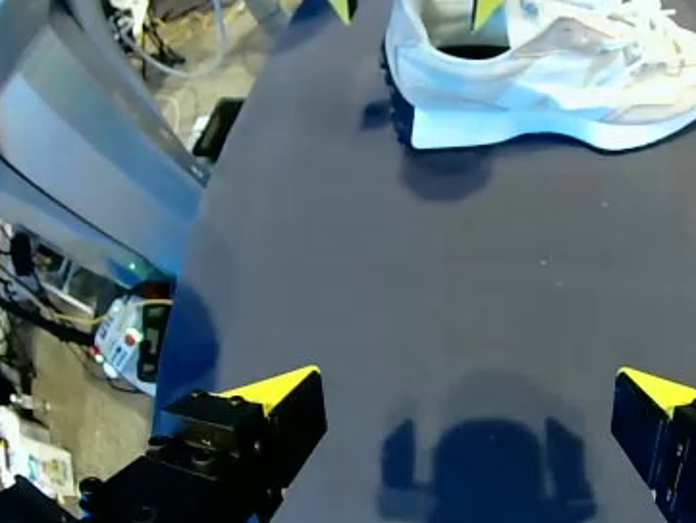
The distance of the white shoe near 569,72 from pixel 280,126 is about 0.270 metres.
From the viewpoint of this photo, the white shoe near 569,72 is 0.211 metres away.
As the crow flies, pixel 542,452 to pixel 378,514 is 0.116 metres.
